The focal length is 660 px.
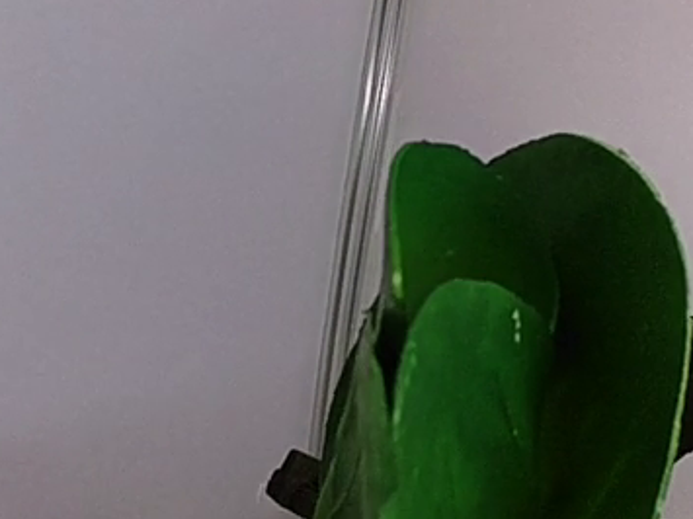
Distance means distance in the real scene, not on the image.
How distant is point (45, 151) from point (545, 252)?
53.3 centimetres

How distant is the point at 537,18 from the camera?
72.5 centimetres

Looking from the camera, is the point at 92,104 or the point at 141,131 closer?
the point at 92,104

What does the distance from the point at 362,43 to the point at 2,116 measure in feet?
1.60

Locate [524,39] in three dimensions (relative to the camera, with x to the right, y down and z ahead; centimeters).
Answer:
(21.0, -26.3, 73.8)

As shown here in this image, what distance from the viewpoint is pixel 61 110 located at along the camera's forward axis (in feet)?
1.80

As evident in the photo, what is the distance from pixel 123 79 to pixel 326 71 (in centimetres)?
29.0

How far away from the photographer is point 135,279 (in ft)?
2.11

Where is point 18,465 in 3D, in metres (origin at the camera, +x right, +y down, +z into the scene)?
(-0.318, 0.196, 0.563)

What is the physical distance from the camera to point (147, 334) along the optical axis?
66.4cm

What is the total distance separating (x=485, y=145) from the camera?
77.1 cm

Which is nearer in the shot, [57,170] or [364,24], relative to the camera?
[57,170]

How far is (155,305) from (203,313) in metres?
0.07

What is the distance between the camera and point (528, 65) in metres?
0.73

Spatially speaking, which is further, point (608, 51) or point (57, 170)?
point (608, 51)

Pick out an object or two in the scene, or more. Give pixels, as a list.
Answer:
- green bok choy (520, 414)

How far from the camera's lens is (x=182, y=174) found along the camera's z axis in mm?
666

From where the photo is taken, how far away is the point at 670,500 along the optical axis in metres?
0.62
